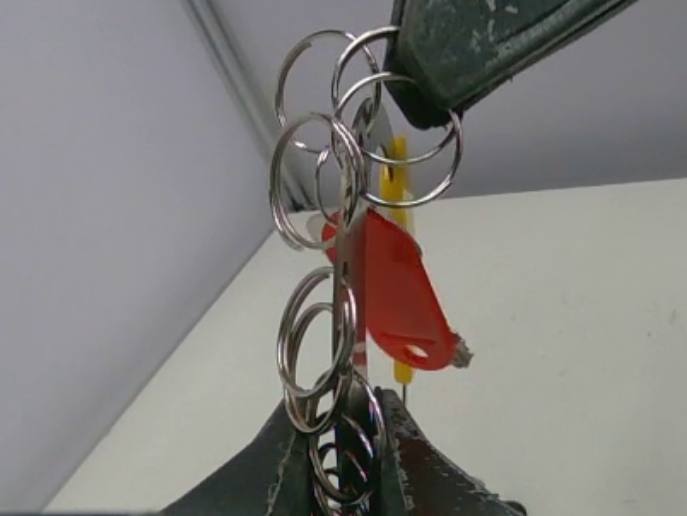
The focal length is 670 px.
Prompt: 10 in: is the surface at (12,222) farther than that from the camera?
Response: yes

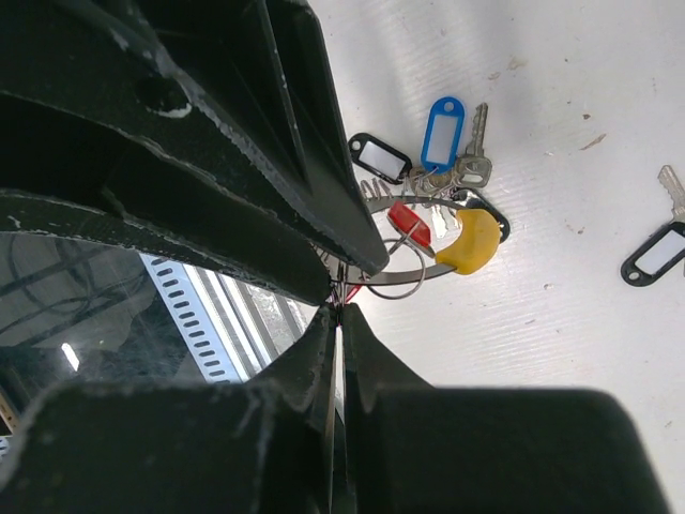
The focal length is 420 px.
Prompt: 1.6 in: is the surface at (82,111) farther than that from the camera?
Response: yes

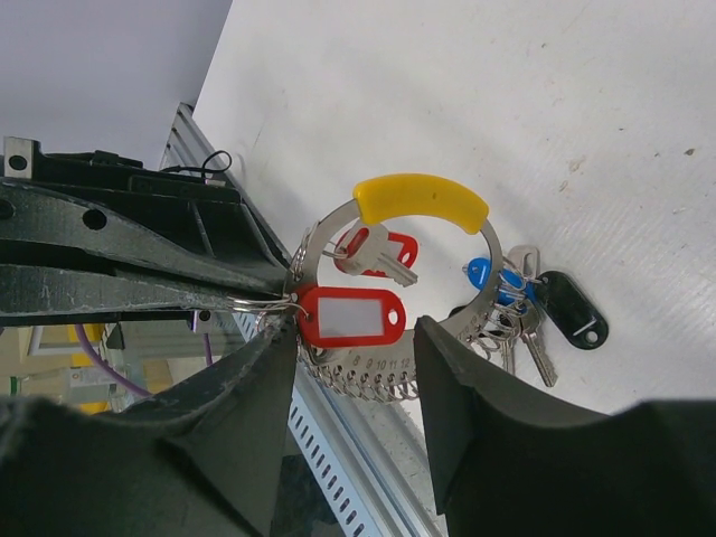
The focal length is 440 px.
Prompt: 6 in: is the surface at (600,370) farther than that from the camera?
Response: yes

